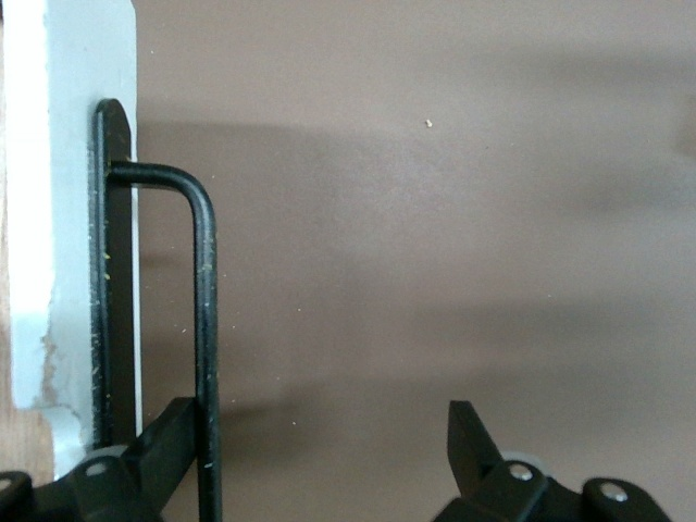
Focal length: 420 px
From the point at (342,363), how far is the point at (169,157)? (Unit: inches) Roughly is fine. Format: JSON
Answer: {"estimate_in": 7}
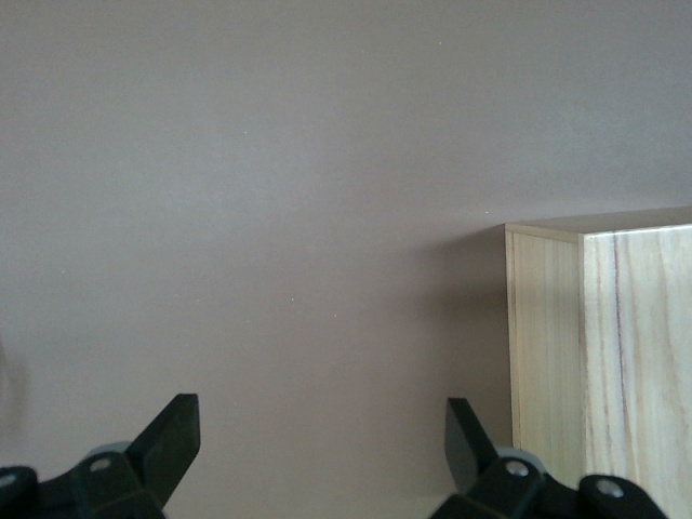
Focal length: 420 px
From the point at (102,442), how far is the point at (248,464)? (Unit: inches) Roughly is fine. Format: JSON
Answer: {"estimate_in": 9}
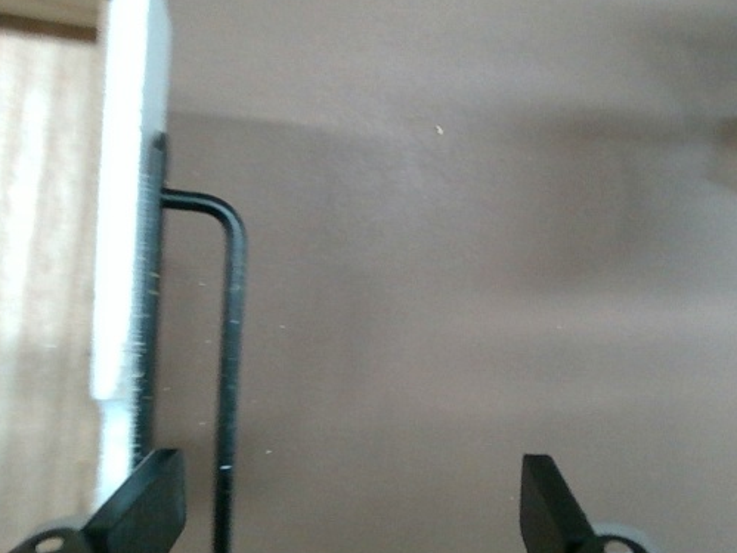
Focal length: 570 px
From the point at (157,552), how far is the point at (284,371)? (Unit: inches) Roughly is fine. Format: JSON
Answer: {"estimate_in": 9}
